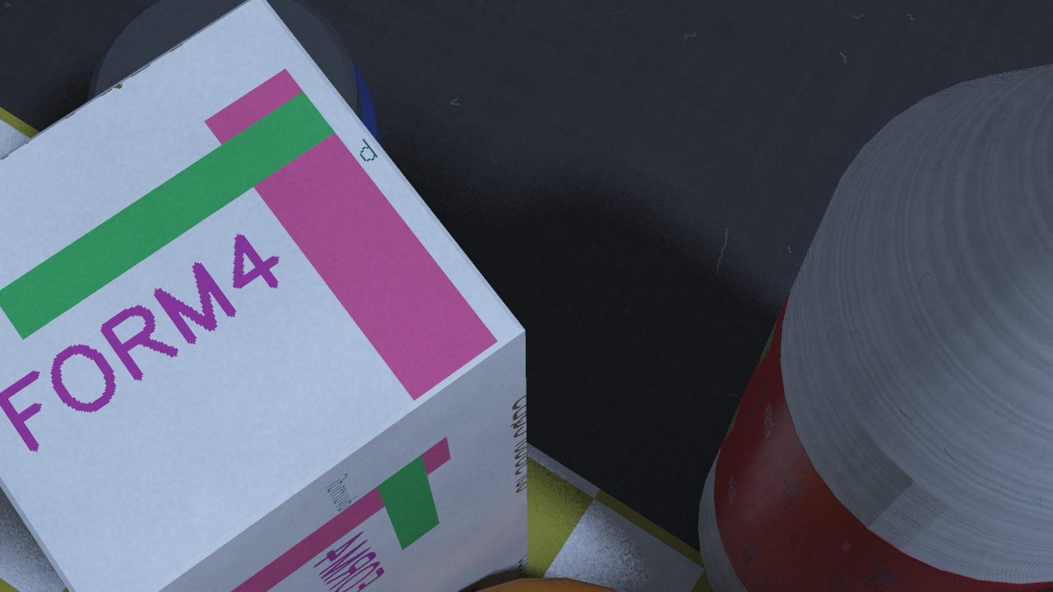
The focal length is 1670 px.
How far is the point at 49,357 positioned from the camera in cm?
23.5

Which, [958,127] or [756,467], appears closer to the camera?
[958,127]

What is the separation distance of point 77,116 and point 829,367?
0.118 m

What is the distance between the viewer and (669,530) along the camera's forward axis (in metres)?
0.430

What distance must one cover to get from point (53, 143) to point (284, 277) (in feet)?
0.134

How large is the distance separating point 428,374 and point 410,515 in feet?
0.193

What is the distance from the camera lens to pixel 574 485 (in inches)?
17.07

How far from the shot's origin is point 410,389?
23.4 cm

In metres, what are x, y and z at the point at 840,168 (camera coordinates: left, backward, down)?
(-0.087, -0.463, -0.035)

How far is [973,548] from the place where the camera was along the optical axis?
0.845 ft

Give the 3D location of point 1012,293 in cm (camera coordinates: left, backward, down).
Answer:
(-6.3, -21.6, 0.0)

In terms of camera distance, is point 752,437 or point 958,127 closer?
point 958,127

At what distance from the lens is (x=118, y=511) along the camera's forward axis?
22.8 centimetres

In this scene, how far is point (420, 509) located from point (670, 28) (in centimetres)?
22.9

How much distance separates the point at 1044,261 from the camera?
0.210m

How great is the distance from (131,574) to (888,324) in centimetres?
11.1

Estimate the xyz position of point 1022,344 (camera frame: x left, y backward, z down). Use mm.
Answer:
(-65, -218, 6)

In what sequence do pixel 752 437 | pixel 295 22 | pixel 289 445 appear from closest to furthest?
pixel 289 445, pixel 752 437, pixel 295 22

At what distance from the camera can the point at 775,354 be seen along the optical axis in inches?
11.62

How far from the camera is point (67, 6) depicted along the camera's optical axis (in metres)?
0.480

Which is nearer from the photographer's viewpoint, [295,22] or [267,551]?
[267,551]

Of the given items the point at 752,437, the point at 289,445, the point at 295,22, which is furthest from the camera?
the point at 295,22

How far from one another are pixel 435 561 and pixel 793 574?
0.073 metres
